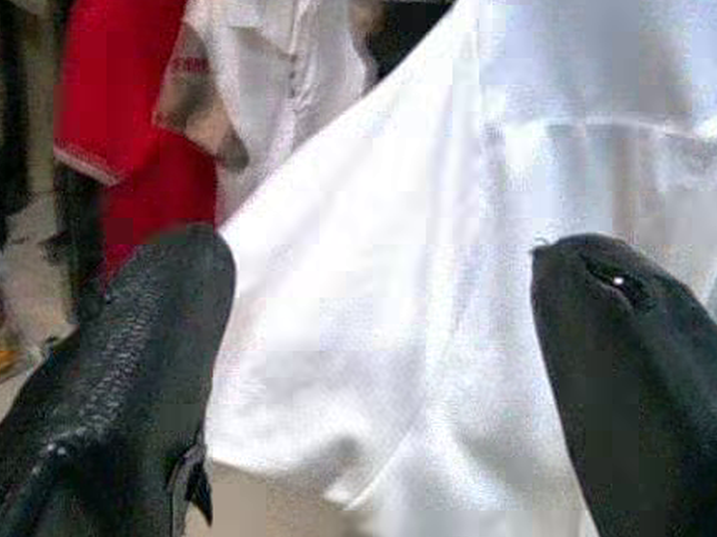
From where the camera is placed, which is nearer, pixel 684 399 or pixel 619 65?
pixel 684 399

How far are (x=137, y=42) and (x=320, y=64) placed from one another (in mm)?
236

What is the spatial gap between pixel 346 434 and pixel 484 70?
13.0cm

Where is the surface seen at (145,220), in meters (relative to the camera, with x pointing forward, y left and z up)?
(0.832, 0.264, 0.060)

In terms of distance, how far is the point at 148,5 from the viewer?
0.742 m

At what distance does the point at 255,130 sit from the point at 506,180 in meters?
0.617

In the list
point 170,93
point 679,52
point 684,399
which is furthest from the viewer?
point 170,93

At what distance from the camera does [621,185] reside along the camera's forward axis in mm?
210

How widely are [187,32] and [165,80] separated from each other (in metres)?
0.059

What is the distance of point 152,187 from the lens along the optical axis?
0.811 metres

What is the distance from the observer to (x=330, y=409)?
0.234 meters

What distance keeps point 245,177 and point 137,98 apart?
0.154 metres

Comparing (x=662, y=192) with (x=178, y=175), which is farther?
(x=178, y=175)

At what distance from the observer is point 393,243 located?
232 mm

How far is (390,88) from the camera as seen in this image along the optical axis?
22.9 centimetres

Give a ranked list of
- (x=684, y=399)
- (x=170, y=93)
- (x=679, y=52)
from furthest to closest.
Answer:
(x=170, y=93) → (x=679, y=52) → (x=684, y=399)

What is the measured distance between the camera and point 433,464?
0.770 feet

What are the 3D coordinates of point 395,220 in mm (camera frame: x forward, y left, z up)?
(232, -12, 17)

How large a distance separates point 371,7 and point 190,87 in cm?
32.9

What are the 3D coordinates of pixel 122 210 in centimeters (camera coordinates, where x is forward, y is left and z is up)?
(82.0, 28.9, 7.1)

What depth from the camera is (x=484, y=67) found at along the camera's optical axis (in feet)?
0.729

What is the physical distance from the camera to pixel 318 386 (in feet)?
0.771

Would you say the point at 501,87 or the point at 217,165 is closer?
the point at 501,87
